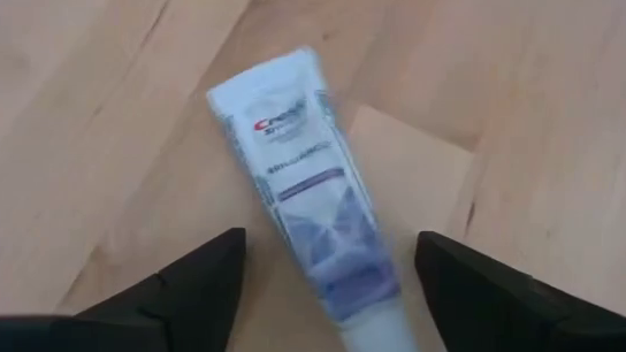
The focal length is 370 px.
Input: How much distance separates the camera from the spot at 211,330 (centimetres)? Number only.
Output: 7.7
Input: Estimate depth: the white-and-blue toothpaste tube at pixel 297,188. In centimetres, please. Number only.
Output: 9.7
Input: What's the depth to the spot at 308,58 (centimetres)? Number only.
Output: 11.0
Input: What depth would a depth sensor at the camera report for the spot at 14,15 (centimetres)? Number only.
Output: 12.6
